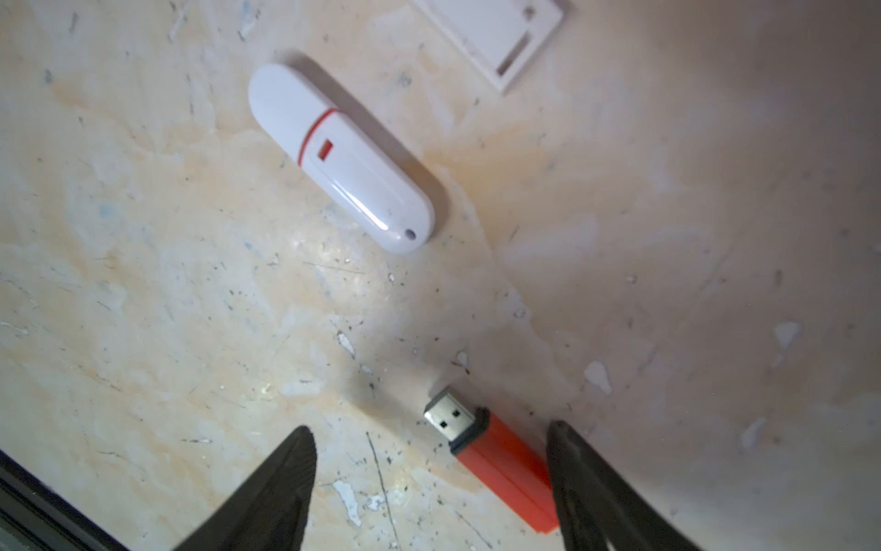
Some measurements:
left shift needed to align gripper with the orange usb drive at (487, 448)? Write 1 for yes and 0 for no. 0
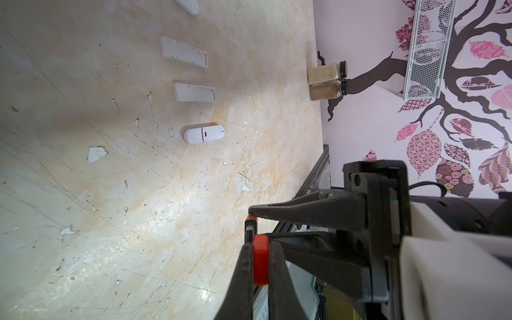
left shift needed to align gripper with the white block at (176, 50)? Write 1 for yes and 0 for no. 1
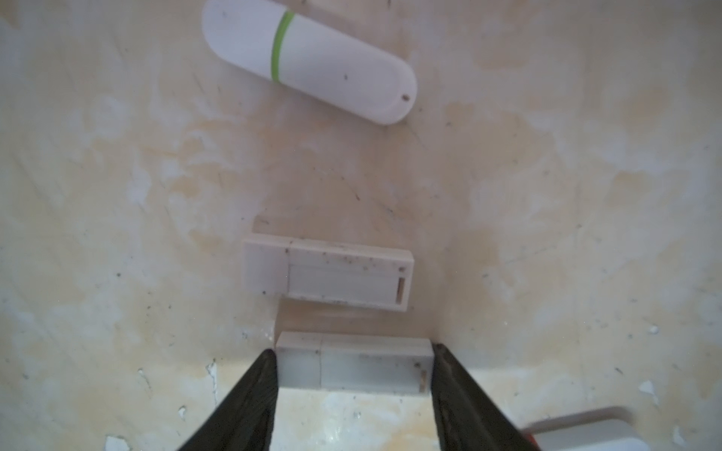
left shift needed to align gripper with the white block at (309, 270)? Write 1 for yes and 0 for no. 1
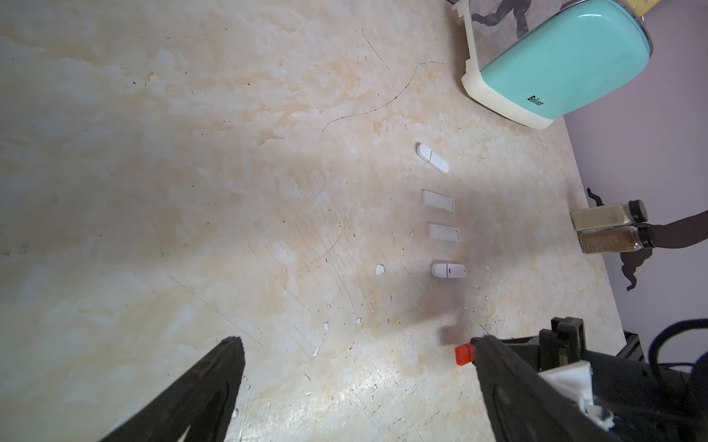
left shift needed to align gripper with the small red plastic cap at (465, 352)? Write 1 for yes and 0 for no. 0
